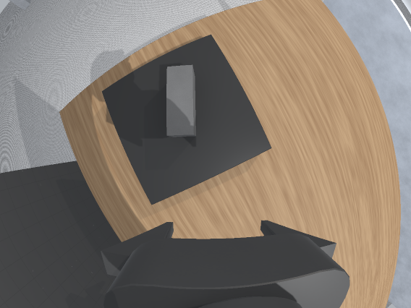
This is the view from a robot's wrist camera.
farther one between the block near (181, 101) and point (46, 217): point (46, 217)
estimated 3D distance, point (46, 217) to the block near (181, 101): 0.543 meters
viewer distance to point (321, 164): 0.269 meters
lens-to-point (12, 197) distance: 0.274 meters
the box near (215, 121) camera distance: 0.235 meters
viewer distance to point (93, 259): 0.458 meters
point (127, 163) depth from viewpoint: 0.274 meters
